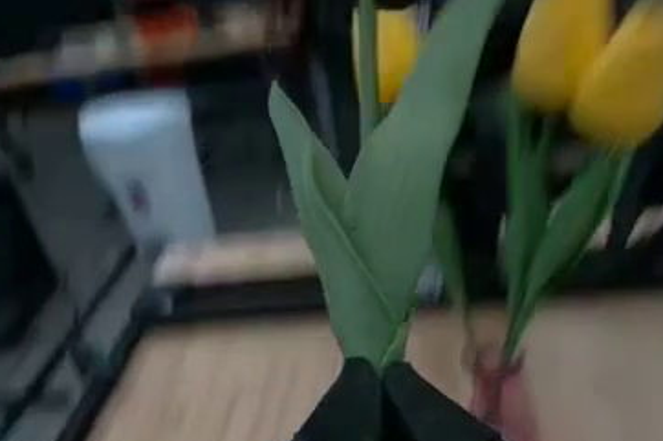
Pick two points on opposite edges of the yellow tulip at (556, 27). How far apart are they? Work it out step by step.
Real span ≈ 3.1 cm
Opposite edges: (527, 15), (603, 47)
Span in the image = √((603 - 527)² + (47 - 15)²) = 82 px
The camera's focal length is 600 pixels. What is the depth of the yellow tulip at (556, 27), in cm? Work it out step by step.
Distance = focal length · real span / span in the image = 600 · 3.1 / 82 = 22.7 cm
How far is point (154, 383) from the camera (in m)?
0.59
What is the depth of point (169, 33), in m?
2.60
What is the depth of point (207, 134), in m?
3.24
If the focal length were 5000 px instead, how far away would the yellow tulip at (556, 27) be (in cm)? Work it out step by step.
Distance = focal length · real span / span in the image = 5000 · 3.1 / 82 = 189.0 cm
